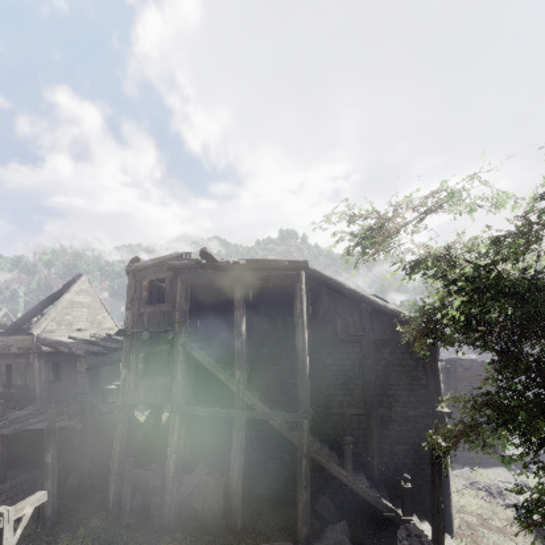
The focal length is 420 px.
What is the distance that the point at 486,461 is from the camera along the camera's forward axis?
25.3 m

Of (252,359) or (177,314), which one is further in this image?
(252,359)

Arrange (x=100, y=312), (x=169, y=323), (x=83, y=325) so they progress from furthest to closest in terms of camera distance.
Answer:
1. (x=100, y=312)
2. (x=83, y=325)
3. (x=169, y=323)

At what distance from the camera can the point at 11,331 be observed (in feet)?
65.0

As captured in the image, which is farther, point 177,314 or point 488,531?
point 488,531

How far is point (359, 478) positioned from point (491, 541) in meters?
5.85

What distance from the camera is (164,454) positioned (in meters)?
19.5

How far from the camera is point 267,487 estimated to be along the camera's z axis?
54.0 ft

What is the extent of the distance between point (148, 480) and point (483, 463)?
66.0 ft

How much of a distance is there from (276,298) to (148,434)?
8.47 meters

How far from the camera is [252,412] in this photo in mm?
14910

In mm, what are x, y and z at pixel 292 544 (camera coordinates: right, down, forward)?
(618, 8958, 13230)

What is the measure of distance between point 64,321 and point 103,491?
8.25m

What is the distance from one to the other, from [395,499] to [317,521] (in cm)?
308

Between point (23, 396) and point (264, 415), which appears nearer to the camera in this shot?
point (264, 415)

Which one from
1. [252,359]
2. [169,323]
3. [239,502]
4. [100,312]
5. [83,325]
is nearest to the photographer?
[239,502]

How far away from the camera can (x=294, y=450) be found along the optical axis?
16625 mm

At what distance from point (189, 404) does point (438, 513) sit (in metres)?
9.01

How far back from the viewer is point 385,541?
14712mm

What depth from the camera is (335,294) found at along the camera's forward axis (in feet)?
58.6

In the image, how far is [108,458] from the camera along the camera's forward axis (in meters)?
18.8

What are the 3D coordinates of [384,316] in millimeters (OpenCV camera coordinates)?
(4430, 1909, 17604)

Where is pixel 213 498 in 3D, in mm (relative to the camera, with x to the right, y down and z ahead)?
(-2153, 8179, 14358)
